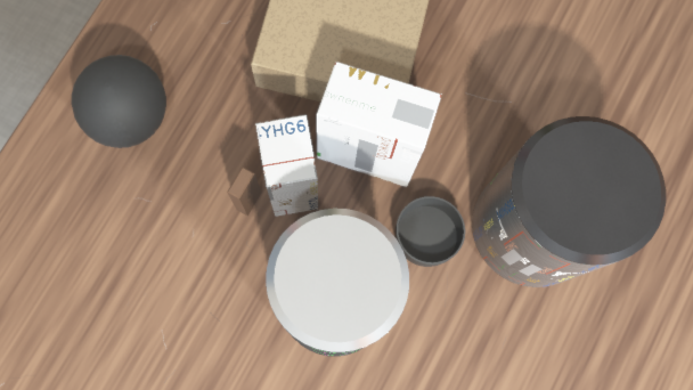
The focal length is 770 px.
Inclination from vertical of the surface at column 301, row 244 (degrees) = 90°
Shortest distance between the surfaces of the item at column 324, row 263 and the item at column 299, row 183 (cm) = 2.5 cm
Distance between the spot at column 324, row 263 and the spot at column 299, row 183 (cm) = 6.8 cm
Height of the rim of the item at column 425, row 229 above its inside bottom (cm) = 1.8 cm
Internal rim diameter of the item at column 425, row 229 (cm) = 3.9 cm
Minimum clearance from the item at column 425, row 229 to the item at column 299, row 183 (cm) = 4.9 cm
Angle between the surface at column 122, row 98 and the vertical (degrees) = 66°
